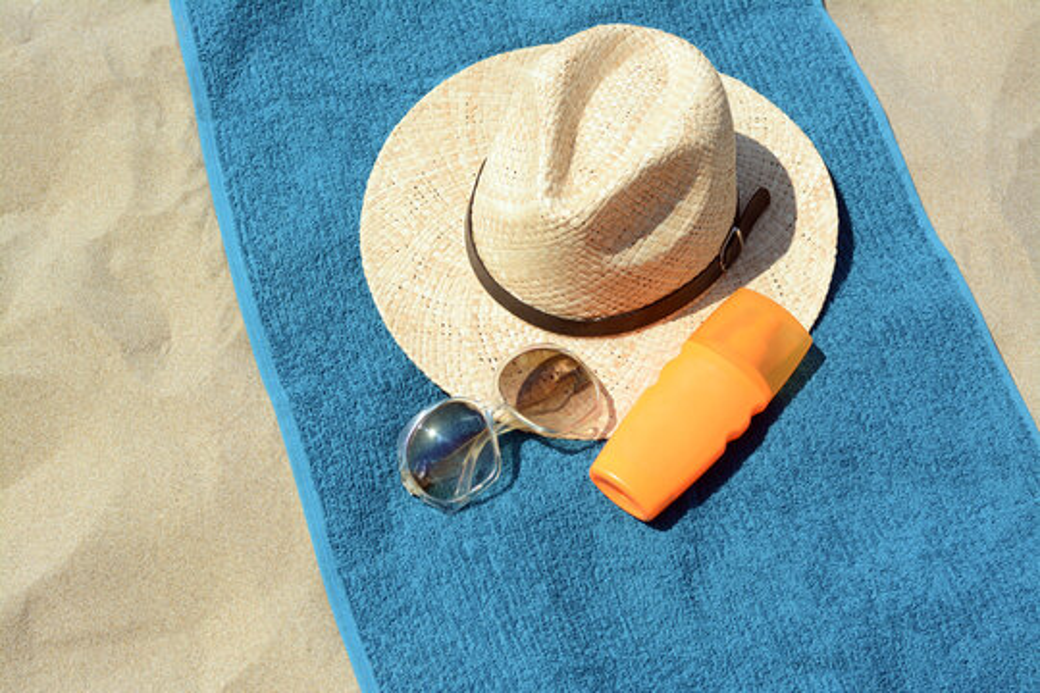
what length is the orange sunscreen bottle located at (700, 403)
[inches] A rough figure will do. Tell me briefly.
=> 7 inches or so.
Tell me the width of the creased hat crown located at (609, 176) in the real world. [inches] A rough figure will do. Answer in a sentence.
=> It's about 7 inches across.
Let me know whether the orange sunscreen bottle located at (700, 403) exceeds 1 inch in width. Return a boolean.
=> True
